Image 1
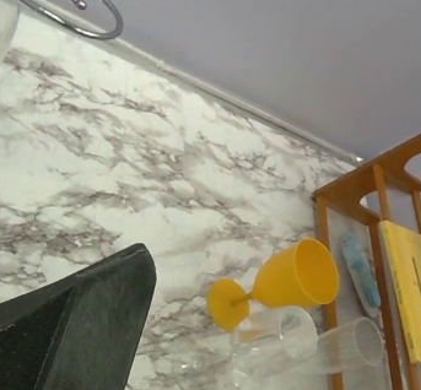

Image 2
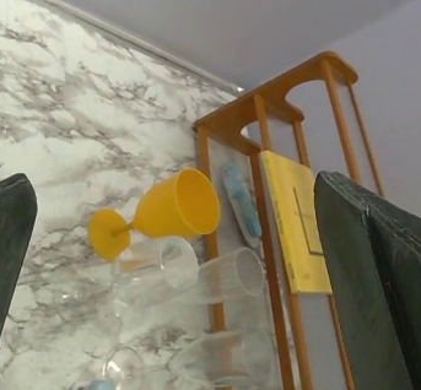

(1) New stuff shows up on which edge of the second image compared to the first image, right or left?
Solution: Right
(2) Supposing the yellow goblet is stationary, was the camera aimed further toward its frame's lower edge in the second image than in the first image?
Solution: Yes
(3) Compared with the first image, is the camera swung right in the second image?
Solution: Yes
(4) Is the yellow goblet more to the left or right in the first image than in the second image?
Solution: Right
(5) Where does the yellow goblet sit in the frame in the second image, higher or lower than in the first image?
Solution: Higher
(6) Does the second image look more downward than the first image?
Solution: Yes
